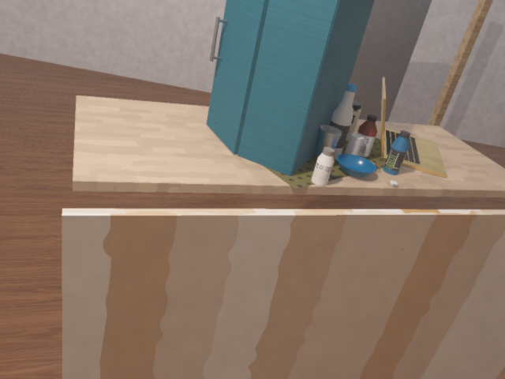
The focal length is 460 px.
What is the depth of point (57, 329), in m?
1.766
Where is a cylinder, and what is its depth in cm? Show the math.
Position in the image: (354, 144)
Opposite edges: (351, 153), (358, 134)
Apparent size = sqrt((358 - 351)^2 + (153 - 134)^2) = 20 px
Real size: about 6.0 cm
Distance = focal length * real size / apparent size = 460 * 6.0 / 20 = 138.0 cm
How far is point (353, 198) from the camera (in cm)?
323.4
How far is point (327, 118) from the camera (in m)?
1.418
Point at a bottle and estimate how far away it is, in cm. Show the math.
Position in the image: (343, 117)
Opposite edges: (331, 118), (349, 124)
Apparent size = sqrt((349 - 331)^2 + (124 - 118)^2) = 19 px
Real size: about 5.6 cm
Distance = focal length * real size / apparent size = 460 * 5.6 / 19 = 135.6 cm
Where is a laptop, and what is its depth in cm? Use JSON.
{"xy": [419, 148], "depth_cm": 164.0}
